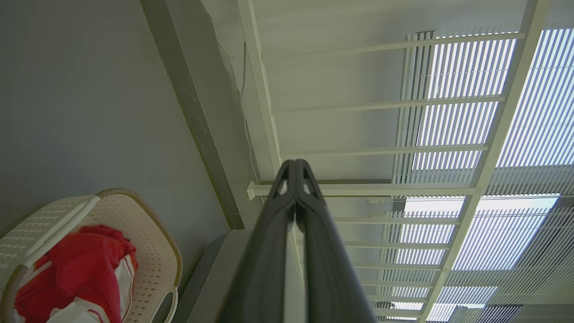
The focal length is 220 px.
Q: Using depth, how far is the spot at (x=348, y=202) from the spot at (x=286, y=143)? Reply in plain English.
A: The 3D distance between the spot at (x=348, y=202) and the spot at (x=286, y=143) comes to 17.7 in.
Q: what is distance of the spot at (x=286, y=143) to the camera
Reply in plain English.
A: The depth at the spot at (x=286, y=143) is 44.2 in.
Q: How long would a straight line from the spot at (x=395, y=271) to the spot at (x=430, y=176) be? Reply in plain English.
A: Taking depth into account, the spot at (x=395, y=271) and the spot at (x=430, y=176) are 25.1 in apart.
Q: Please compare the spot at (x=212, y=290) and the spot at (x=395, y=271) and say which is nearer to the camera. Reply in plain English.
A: Of the spot at (x=212, y=290) and the spot at (x=395, y=271), the lower depth value goes to the spot at (x=212, y=290).
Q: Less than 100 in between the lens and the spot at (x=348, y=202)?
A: Yes.
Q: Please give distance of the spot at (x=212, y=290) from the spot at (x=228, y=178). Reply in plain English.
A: Taking depth into account, the spot at (x=212, y=290) and the spot at (x=228, y=178) are 15.4 in apart.
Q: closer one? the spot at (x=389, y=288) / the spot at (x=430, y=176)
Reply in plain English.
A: Between the spot at (x=389, y=288) and the spot at (x=430, y=176), the lens is nearest to the spot at (x=430, y=176).
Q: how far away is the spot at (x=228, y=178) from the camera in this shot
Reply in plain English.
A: The distance from the camera to the spot at (x=228, y=178) is 34.1 in.
